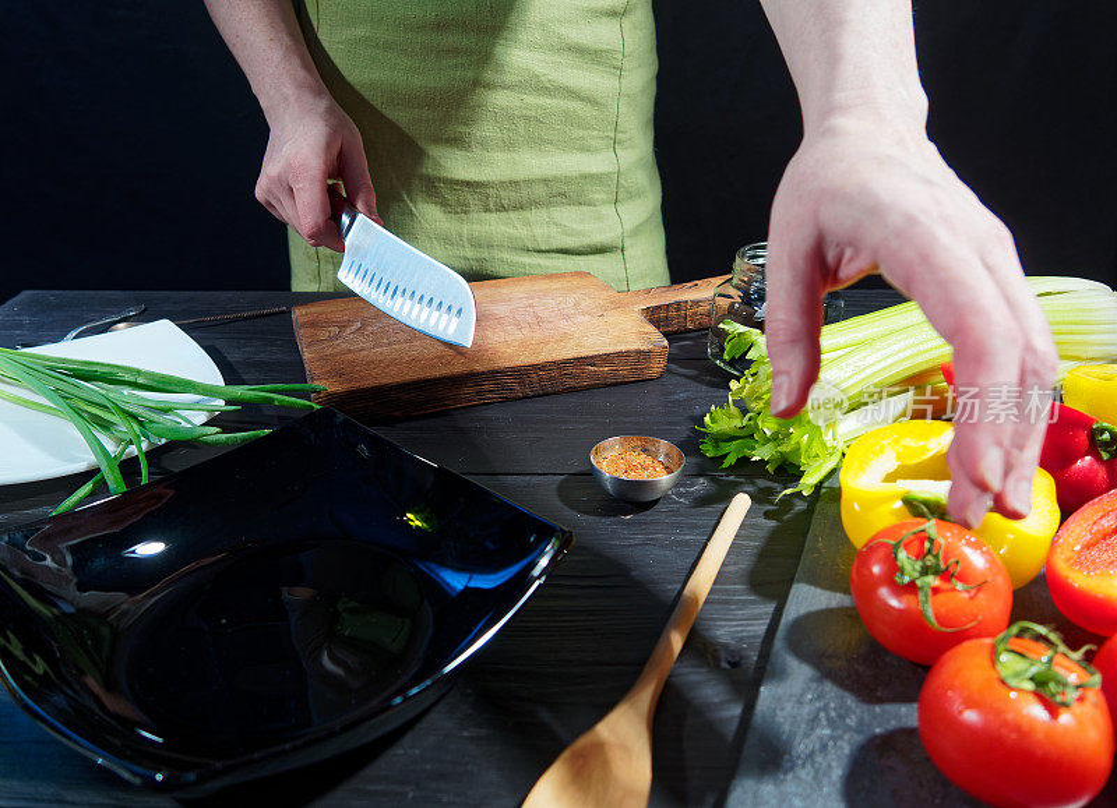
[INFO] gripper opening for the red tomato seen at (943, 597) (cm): 8
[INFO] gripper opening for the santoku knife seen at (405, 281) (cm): 5
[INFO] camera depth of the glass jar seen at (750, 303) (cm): 85
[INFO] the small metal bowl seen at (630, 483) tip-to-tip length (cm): 5
